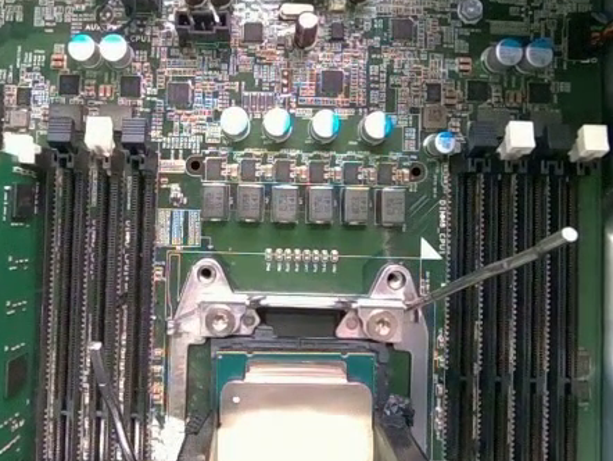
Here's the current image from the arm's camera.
The cpu at x=293, y=429 has a depth from the camera of fifteen centimetres.
Relative to the camera, the spot at pixel x=32, y=454 sits at a depth of fifteen centimetres.
From where the picture was taken, the spot at pixel x=99, y=256 is about sixteen centimetres away.
The camera depth at the spot at pixel x=407, y=313 is seventeen centimetres.
The range from the camera to the spot at pixel x=262, y=390 is fifteen centimetres.
The spot at pixel x=32, y=454 and the spot at pixel x=262, y=390 are seven centimetres apart.
The photo places the spot at pixel x=341, y=447 at a depth of sixteen centimetres.
